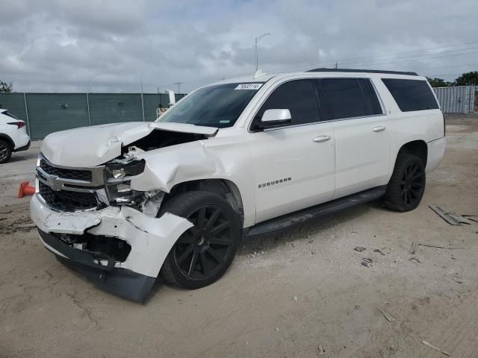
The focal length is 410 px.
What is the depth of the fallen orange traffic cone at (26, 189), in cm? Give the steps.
Edge pixels: (18, 189), (35, 189)
Actual span: about 29.6 cm
Span in the image = 35 - 18 = 17 px
Distance = focal length * actual span / span in the image = 410 * 29.6 / 17 = 713.9 cm
